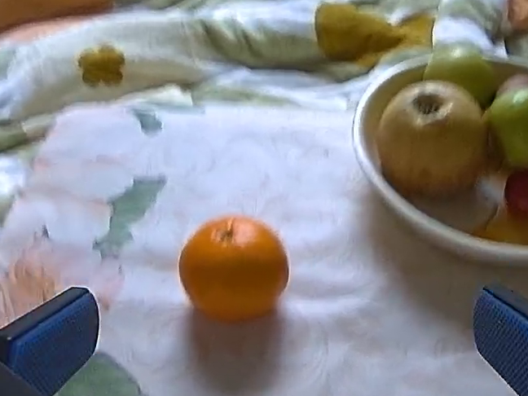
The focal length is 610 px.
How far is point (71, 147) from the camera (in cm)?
43.3
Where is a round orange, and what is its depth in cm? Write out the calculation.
Pixel: (232, 268)
Endpoints: (181, 282), (286, 254)
Apparent span = sqrt((286 - 181)^2 + (282 - 254)^2) = 109 px
Physical span: about 5.6 cm
Distance from the camera = focal length * physical span / apparent span = 610 * 5.6 / 109 = 31.3 cm
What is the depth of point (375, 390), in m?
0.289
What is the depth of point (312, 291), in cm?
33.6
